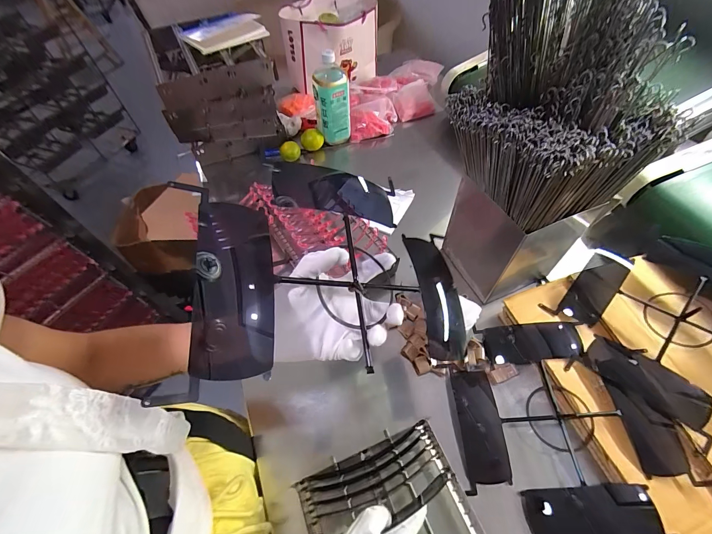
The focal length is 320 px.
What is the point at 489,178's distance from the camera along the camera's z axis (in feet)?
1.544

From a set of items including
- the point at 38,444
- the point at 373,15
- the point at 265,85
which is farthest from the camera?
the point at 373,15

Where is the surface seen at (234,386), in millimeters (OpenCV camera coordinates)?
(-213, 208, 560)

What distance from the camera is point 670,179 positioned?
60.7 centimetres

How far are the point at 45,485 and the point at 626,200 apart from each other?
2.909ft

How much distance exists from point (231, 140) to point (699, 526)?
1.095 m

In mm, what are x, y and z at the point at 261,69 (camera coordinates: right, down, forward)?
(-218, -453, 723)

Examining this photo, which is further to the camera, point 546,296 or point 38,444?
point 546,296

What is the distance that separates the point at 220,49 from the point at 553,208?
31.56 inches

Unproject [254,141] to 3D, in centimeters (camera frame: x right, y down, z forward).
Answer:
(-27.7, -34.2, 86.2)

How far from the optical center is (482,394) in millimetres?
570

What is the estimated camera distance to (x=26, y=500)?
154 millimetres

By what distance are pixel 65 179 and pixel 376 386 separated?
101.71 inches

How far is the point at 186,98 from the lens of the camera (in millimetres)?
680

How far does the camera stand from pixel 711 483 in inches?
16.56

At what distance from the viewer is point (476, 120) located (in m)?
0.421

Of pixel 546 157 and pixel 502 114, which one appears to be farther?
pixel 502 114

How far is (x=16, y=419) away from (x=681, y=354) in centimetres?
79.4

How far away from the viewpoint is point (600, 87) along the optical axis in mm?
347

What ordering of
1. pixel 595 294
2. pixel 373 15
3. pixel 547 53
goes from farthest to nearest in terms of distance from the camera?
pixel 373 15 > pixel 595 294 > pixel 547 53

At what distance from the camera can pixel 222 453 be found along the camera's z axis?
390 millimetres

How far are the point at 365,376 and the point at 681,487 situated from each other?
530 mm

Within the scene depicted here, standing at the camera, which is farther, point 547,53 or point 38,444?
point 547,53
